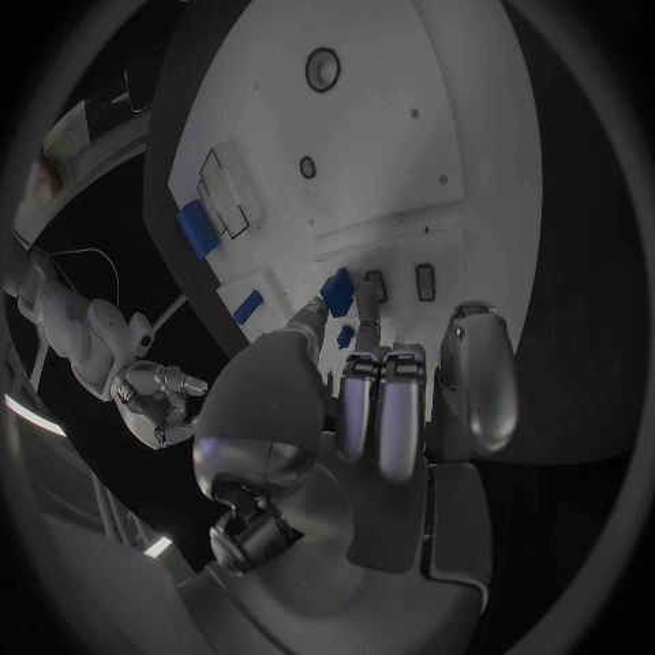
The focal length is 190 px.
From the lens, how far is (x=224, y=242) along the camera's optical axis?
205 mm

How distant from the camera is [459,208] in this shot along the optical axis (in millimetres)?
82

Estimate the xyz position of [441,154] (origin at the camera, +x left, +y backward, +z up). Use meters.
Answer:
(-0.055, -0.066, 0.070)

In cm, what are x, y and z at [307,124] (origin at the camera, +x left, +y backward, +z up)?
(1.4, -8.5, 9.9)

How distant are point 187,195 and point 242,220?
14.3 centimetres

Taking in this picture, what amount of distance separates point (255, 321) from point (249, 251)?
0.289 feet

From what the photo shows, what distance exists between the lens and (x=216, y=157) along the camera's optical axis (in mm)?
109

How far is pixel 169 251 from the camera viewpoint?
1.141ft

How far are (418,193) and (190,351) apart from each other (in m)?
1.455

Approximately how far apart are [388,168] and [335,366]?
197mm

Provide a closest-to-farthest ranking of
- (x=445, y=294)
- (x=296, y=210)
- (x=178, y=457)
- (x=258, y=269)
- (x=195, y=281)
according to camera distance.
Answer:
1. (x=445, y=294)
2. (x=296, y=210)
3. (x=258, y=269)
4. (x=195, y=281)
5. (x=178, y=457)

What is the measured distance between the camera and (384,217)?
0.109m

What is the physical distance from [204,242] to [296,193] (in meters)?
0.147

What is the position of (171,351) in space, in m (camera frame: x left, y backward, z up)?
(1.056, -0.944, -0.122)

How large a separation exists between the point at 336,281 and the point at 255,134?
0.117m

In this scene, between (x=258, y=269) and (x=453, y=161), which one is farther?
(x=258, y=269)

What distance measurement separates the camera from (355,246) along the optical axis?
5.16 inches

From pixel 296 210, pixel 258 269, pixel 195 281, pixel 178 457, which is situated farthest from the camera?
pixel 178 457

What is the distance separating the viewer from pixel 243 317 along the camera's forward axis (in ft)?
0.626

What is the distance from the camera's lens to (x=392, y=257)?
114 millimetres

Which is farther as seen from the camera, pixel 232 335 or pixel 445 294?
pixel 232 335

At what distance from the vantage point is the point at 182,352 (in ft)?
3.352

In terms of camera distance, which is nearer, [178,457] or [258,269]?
[258,269]
